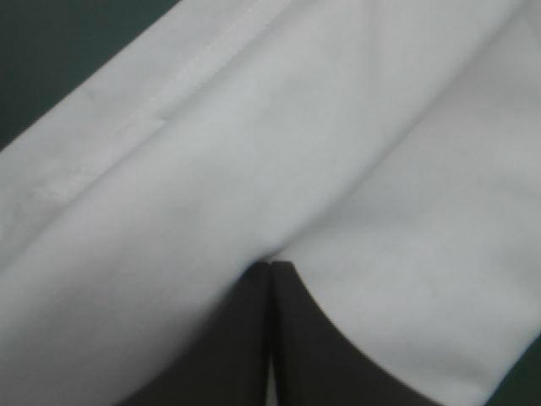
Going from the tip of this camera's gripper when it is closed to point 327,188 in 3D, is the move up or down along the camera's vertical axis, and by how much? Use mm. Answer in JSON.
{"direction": "up", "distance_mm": 30}

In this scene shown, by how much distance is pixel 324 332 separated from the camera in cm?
8.0

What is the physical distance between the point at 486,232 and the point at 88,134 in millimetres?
129

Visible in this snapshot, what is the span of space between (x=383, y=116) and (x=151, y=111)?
6.9 centimetres

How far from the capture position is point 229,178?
0.376 ft

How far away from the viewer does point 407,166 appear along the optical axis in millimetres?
140

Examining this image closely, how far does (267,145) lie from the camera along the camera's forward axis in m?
0.118

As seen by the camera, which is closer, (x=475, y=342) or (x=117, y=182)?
(x=117, y=182)

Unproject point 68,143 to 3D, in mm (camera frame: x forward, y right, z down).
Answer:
(108, -51, -10)

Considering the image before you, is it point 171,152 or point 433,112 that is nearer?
point 171,152

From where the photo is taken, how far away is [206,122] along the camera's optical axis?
113mm

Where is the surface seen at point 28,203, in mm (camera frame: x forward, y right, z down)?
(105, -59, 5)

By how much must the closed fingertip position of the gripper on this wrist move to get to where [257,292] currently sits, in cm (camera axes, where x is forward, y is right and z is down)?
(-2.3, -0.4, -0.6)

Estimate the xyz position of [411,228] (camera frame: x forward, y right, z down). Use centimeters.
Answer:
(13.7, 4.7, 1.5)

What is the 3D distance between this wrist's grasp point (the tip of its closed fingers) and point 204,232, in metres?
0.027

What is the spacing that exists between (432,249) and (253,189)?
65 mm

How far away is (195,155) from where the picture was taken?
0.111 metres

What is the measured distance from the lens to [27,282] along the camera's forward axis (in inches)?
3.96

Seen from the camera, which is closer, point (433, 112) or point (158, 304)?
point (158, 304)

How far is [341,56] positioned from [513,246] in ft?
0.292

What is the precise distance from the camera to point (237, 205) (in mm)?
115

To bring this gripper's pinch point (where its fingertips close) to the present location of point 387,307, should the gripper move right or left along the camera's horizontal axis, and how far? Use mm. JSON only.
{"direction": "right", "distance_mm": 36}

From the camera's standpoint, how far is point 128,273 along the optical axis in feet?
0.351

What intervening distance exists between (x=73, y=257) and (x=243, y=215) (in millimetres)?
44
